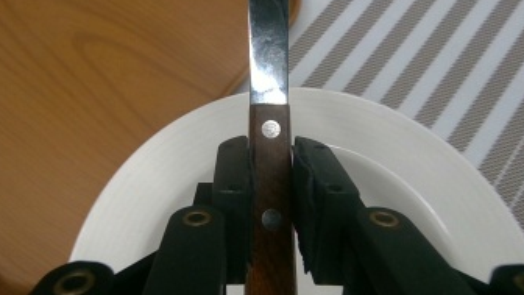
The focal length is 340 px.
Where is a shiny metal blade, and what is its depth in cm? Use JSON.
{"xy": [275, 17], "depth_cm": 10.2}
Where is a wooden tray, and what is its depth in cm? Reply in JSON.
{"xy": [69, 56], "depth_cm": 22.7}
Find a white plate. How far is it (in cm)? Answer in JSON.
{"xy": [414, 177], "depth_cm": 16.6}
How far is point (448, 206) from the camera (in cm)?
16.0
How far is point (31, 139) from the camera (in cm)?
21.1
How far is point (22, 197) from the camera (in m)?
0.201
